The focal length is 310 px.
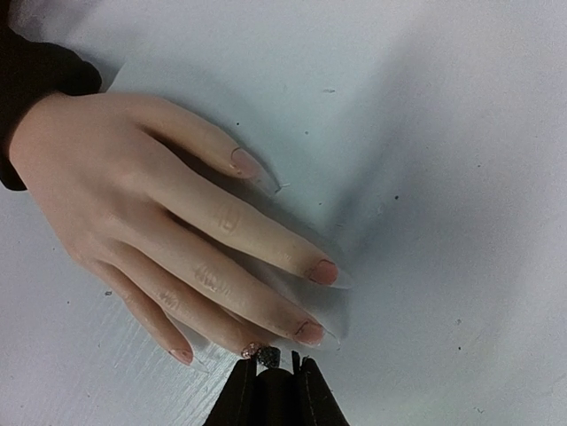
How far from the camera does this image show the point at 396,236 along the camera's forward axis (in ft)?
0.405

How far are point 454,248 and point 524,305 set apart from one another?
0.169 ft

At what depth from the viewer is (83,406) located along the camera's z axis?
0.443 feet

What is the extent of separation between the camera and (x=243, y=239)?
10.9cm

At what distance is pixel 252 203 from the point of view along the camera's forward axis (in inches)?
5.21

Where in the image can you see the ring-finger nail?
(250, 351)

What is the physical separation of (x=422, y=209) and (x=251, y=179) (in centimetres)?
7.5

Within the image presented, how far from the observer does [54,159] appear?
11.4 cm

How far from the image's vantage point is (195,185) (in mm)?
112

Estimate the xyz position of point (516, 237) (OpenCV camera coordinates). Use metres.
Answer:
(0.114, 0.011, 0.114)

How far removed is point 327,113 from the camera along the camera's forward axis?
13.4 centimetres

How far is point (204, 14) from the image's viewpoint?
6.02 inches

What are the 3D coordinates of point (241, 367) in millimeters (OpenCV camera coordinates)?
(-10, 44, 80)

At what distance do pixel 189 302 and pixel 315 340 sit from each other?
2.03 inches

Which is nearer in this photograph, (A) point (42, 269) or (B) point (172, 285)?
(B) point (172, 285)

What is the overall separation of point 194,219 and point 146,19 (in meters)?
0.150

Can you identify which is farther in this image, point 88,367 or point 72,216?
point 88,367

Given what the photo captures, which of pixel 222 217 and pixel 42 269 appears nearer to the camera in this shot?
pixel 222 217
